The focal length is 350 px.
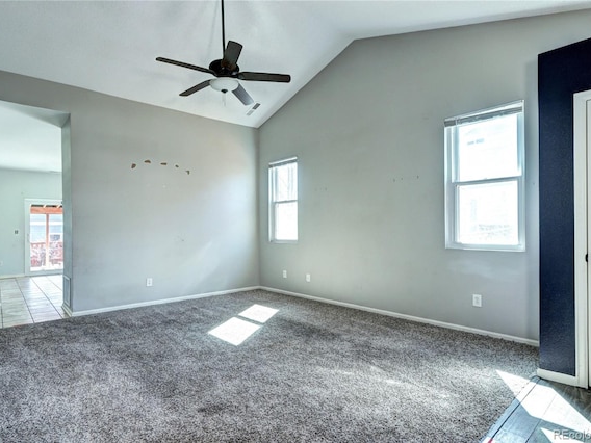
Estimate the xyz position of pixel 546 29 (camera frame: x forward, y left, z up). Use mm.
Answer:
(3200, -2281, 1745)

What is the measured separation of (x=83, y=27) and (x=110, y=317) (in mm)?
3323

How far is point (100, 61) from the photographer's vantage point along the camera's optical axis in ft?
13.3

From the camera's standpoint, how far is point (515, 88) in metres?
3.35

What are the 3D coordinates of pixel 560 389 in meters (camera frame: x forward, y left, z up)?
(2.41, -1.81, -1.15)

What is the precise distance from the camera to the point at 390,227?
4.31m

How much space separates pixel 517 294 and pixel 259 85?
417 centimetres

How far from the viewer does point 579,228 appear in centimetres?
248

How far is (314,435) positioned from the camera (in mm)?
1870

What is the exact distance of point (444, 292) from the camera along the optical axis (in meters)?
3.84

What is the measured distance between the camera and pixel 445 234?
3.82 m

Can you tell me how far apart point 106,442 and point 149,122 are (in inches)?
170

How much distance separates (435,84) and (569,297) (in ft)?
8.31

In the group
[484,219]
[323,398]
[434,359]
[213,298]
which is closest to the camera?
[323,398]

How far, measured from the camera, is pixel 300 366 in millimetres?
2804

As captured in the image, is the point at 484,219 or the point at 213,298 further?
the point at 213,298

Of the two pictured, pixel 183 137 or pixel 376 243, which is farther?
pixel 183 137

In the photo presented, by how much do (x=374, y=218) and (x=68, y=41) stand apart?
404 centimetres

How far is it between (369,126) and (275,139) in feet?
6.45

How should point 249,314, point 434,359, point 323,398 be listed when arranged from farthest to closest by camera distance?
point 249,314 → point 434,359 → point 323,398

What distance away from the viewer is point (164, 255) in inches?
204

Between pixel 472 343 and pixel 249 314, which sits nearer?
pixel 472 343

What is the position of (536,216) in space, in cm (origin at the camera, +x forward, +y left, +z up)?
(321, -219, 4)
